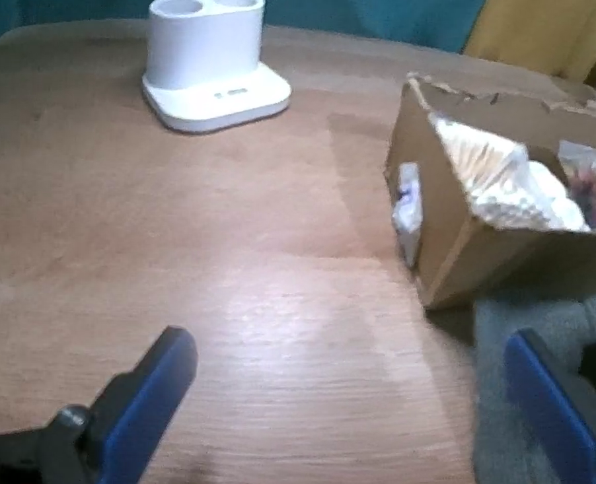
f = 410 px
Going by depth from the camera, is the spot at <458, 390> the nearer one relative to the spot at <195, 281>? Yes.
What's the distance from my viewpoint to the wooden table at <302, 325>? Use cm. Leave out the unit. 17.7
Depth to the spot at <120, 445>, please. Use cm. Leave out the unit. 7.2
How far would I have to move to get from the wooden table at <302, 325> to the spot at <69, 415> in a straight line? Use cm. Leave out the unit. 11.6
Going by depth from the camera, is the spot at <27, 91> the nearer one relative to the spot at <390, 387>? No.
the spot at <157, 293> vs the spot at <69, 415>, which is further away spot at <157, 293>
Next, the distance between the spot at <458, 390> and the spot at <390, 387>. Use cm. Leave out the unit. 3.2
